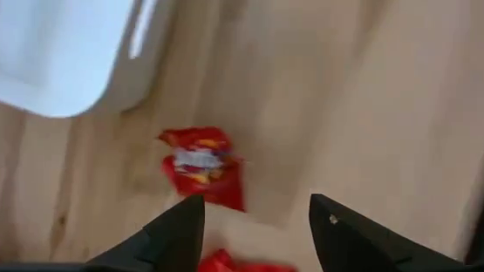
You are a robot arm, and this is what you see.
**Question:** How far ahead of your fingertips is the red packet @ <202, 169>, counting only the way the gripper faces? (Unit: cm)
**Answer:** Estimated 7.9 centimeters.

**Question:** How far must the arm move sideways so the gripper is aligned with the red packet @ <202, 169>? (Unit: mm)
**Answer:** Around 32 millimeters left.

